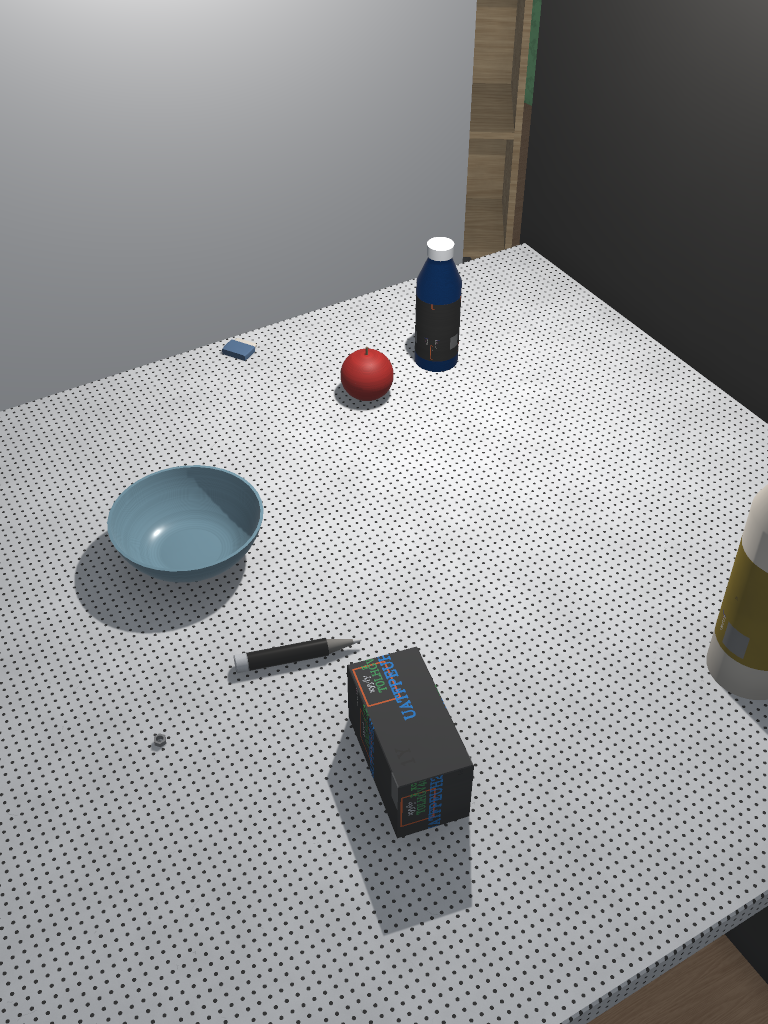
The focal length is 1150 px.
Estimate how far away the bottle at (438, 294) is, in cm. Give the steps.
Physical size ~ 15.9 cm
Endpoints: (436, 371), (440, 237)
Size in the image = sqrt((440 - 436)**2 + (371 - 237)**2) = 134 px
Depth = focal length * physical size / size in the image = 1150 * 15.9 / 134 = 136.5 cm
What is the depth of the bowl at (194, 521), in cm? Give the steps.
Physical size ~ 14.6 cm
Endpoints: (112, 542), (262, 505)
Size in the image = sqrt((262 - 112)**2 + (542 - 505)**2) = 154 px
Depth = focal length * physical size / size in the image = 1150 * 14.6 / 154 = 109.0 cm
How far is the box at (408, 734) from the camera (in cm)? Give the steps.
Physical size ~ 14.2 cm
Endpoints: (377, 657), (444, 823)
Size in the image = sqrt((444 - 377)**2 + (823 - 657)**2) = 179 px
Depth = focal length * physical size / size in the image = 1150 * 14.2 / 179 = 91.2 cm
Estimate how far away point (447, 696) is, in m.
1.006
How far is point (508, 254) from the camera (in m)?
1.552
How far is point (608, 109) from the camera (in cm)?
133.1
